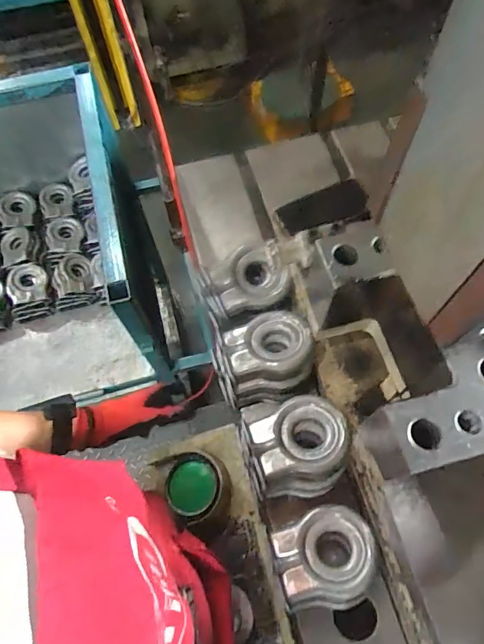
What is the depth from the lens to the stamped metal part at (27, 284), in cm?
111.0
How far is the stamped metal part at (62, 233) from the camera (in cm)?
119.9
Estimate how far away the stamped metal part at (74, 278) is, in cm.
113.6
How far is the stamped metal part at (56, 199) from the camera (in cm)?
124.2
